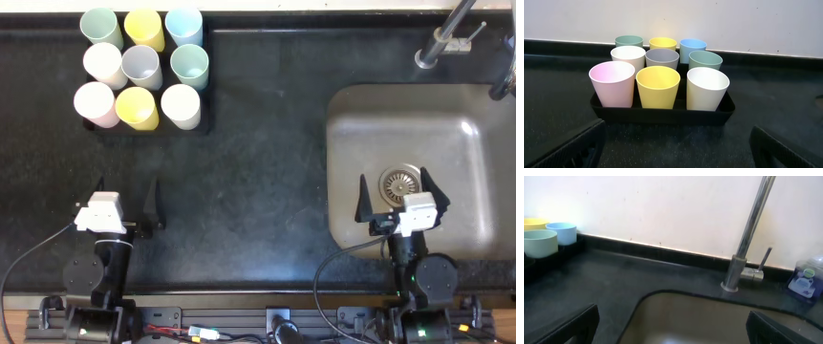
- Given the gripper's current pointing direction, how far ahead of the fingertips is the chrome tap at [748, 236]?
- Approximately 290 mm.
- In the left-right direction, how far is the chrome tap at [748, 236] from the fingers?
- 179 mm to the right.
